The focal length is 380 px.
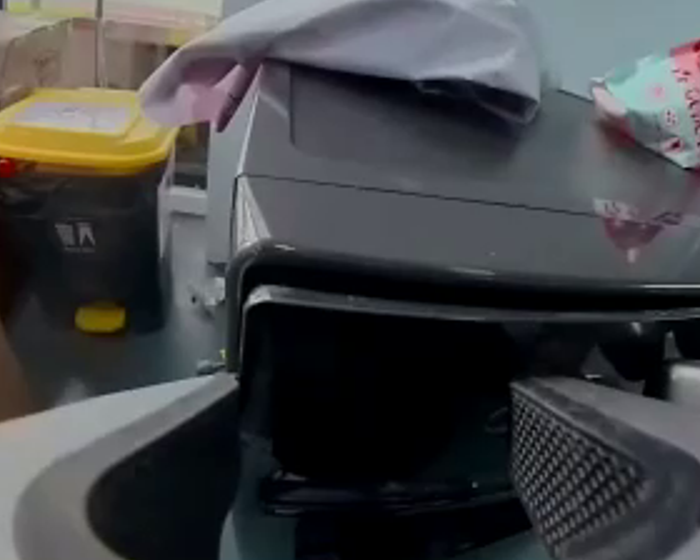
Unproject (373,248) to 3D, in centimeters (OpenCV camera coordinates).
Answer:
(0.7, -0.9, 10.9)

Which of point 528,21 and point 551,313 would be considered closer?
point 551,313

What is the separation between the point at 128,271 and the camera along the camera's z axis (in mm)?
809

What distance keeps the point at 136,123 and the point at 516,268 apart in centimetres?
78.7

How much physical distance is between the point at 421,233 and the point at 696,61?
469 mm

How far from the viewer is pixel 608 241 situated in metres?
0.133

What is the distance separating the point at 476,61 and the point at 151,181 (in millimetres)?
655

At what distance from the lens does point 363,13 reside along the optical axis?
0.193m

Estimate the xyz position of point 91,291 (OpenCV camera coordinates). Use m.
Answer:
(-0.619, 0.051, 0.829)

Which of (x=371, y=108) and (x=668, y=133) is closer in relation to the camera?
(x=371, y=108)

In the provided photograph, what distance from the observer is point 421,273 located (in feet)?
0.358

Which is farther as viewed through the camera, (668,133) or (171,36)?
(171,36)

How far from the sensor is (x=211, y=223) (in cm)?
114.8

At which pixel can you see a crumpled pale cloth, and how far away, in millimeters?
[376,36], 199 millimeters

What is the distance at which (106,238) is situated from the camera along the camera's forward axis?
2.354 ft

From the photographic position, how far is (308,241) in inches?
4.22

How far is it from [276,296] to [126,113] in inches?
31.35

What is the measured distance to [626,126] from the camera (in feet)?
1.093
